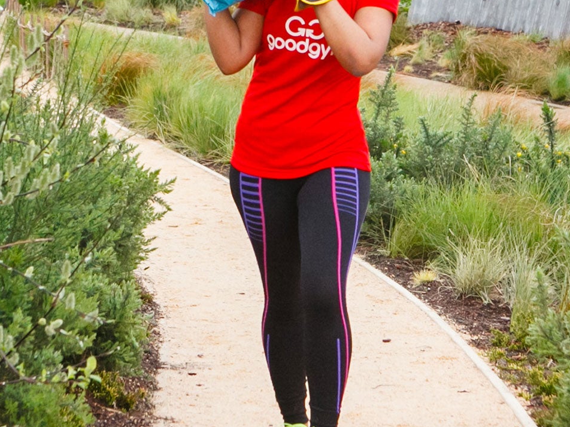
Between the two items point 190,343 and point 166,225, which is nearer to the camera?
point 190,343

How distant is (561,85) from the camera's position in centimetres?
1005

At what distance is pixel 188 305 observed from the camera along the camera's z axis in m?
5.27

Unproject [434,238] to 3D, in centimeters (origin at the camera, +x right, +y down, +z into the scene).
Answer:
(71, 12, 599)

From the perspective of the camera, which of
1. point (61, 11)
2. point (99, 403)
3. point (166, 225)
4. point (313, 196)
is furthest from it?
point (61, 11)

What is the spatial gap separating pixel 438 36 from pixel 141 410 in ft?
29.0

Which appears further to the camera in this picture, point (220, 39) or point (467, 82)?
point (467, 82)

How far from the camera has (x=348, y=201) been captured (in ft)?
10.9

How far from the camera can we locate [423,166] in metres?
6.72

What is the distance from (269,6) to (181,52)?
6870 mm

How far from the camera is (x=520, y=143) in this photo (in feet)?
22.6

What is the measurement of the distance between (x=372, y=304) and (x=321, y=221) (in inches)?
80.8

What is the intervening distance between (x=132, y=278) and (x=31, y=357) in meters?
1.42

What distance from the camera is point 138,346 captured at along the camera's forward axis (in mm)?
4267

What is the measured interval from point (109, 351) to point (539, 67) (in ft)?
23.2

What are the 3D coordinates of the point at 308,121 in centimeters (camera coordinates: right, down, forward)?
(6, -24, 329)

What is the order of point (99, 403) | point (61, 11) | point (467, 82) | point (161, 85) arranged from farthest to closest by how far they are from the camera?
1. point (61, 11)
2. point (467, 82)
3. point (161, 85)
4. point (99, 403)

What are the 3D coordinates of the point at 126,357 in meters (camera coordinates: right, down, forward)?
(-0.52, 0.47, 4.24)

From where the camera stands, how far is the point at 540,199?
6.21 m

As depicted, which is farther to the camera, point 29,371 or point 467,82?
point 467,82

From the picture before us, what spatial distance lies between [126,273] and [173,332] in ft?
1.29

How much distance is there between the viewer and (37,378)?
3008 mm

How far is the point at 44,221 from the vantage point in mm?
3786
